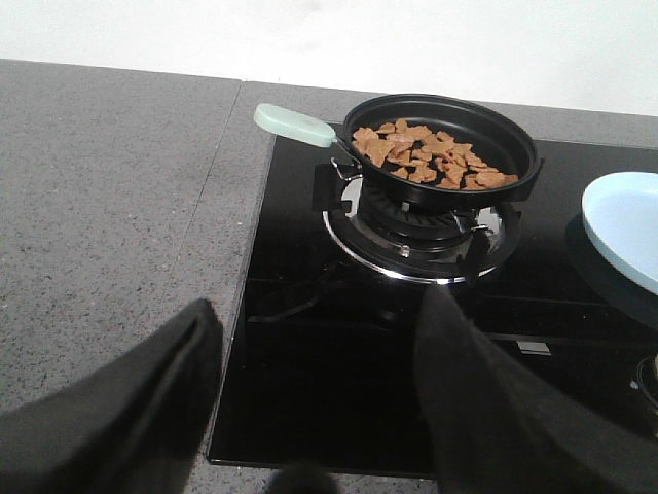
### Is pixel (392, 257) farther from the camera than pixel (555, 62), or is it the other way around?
Pixel (555, 62) sits farther back.

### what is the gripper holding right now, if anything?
nothing

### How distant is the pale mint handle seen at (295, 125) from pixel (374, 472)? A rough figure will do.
roughly 237 mm

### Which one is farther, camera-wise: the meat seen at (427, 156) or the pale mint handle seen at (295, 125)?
the meat

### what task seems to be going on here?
cooking food in a pan

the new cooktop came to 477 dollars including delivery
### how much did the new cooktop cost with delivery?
477 dollars

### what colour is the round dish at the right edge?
it's a very pale blue, almost white.

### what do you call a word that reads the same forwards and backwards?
it's called a palindrome.

